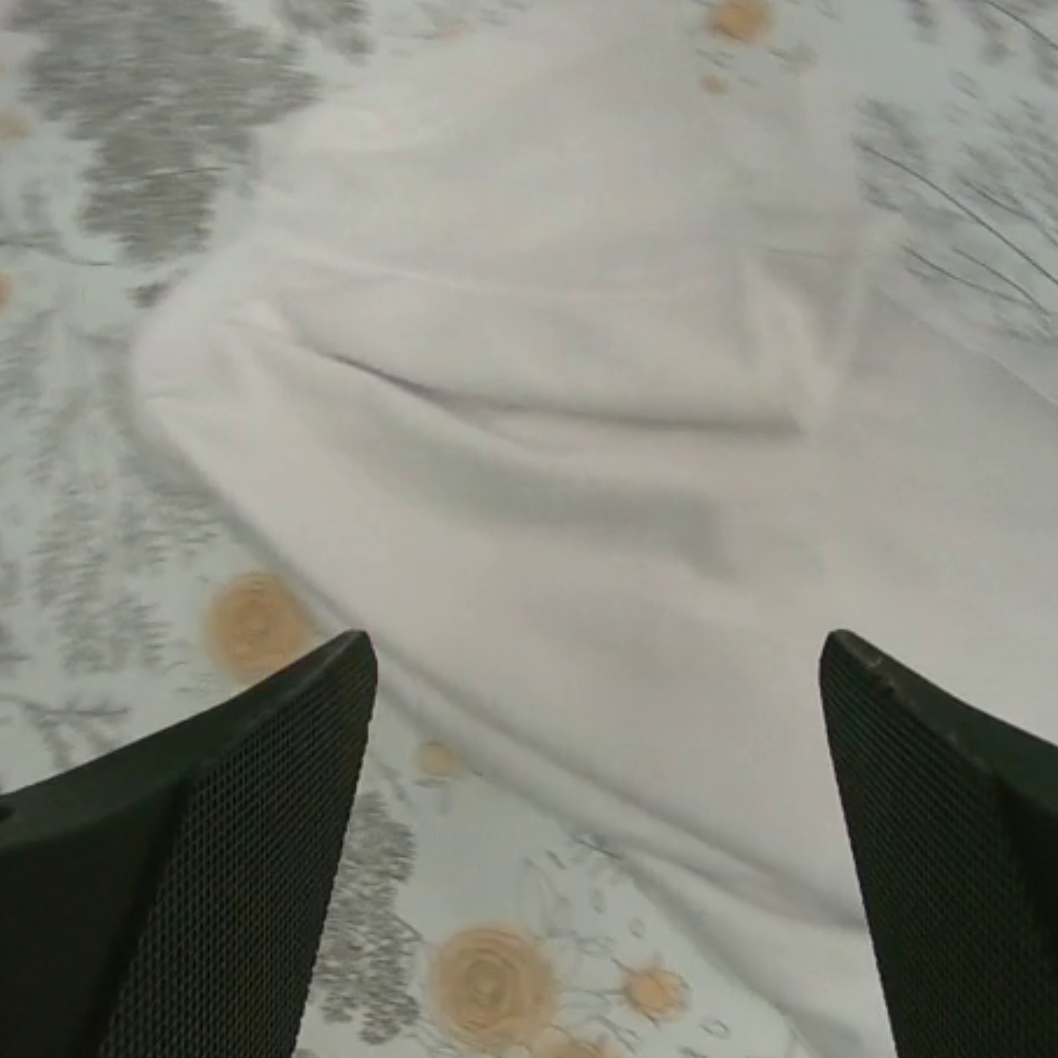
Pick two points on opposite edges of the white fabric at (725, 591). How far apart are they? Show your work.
Real span ≈ 21.0 cm
Opposite edges: (547, 805), (950, 322)
Span in the image = √((950 - 547)² + (805 - 322)²) = 629 px
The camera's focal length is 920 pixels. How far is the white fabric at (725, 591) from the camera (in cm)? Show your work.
Depth = focal length · real span / span in the image = 920 · 21.0 / 629 = 30.7 cm
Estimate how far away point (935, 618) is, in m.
0.295
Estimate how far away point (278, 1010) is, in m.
0.106
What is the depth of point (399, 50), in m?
0.338
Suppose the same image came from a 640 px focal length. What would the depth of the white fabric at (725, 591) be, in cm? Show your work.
Depth = focal length · real span / span in the image = 640 · 21.0 / 629 = 21.4 cm
